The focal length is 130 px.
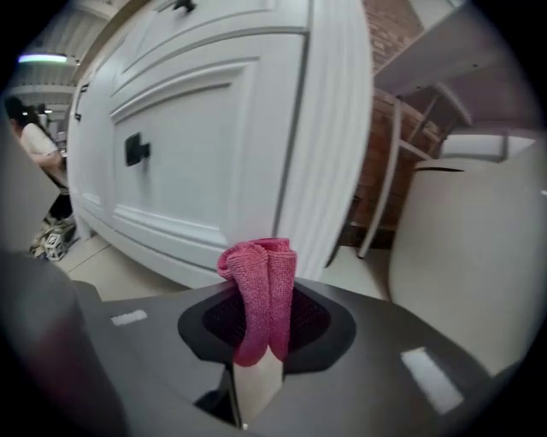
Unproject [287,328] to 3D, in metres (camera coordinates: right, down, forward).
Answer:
(0.012, 0.091, 0.085)

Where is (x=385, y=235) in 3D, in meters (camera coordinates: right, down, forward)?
(0.725, 0.122, 0.670)

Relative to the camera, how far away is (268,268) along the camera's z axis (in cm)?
8.0

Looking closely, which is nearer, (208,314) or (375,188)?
(208,314)

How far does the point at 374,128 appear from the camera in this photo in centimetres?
42.5

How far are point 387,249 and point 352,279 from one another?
15.64 inches

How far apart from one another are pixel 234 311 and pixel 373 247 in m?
0.936

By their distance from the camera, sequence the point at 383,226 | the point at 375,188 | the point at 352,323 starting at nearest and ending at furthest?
1. the point at 352,323
2. the point at 375,188
3. the point at 383,226

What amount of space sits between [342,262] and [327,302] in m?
0.672

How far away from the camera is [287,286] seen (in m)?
0.084

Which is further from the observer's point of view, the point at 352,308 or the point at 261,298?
the point at 261,298

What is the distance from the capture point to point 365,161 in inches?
19.35

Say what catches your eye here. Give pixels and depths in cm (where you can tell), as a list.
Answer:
- white sink cabinet [205,128]
- pink cloth [259,294]: 8.0 cm

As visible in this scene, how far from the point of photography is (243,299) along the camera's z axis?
83mm

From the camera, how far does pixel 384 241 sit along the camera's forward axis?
2.266 feet

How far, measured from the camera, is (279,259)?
0.257 ft

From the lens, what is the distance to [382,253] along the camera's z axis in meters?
0.659

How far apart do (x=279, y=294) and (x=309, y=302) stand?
22 millimetres
